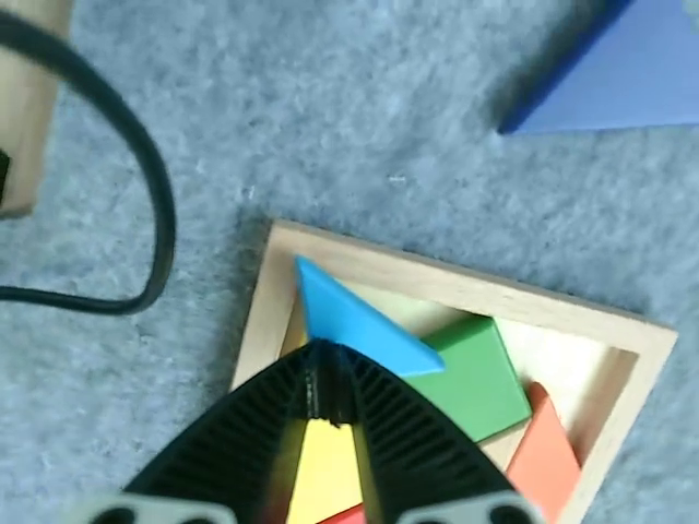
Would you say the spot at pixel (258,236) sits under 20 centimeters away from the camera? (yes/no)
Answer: yes
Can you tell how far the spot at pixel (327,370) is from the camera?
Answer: Close to 11 centimeters.
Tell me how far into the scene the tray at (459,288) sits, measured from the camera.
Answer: I'd estimate 13 centimeters.
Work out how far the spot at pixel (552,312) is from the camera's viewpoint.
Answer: The depth is 13 centimeters.
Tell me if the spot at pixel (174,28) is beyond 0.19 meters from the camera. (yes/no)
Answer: no
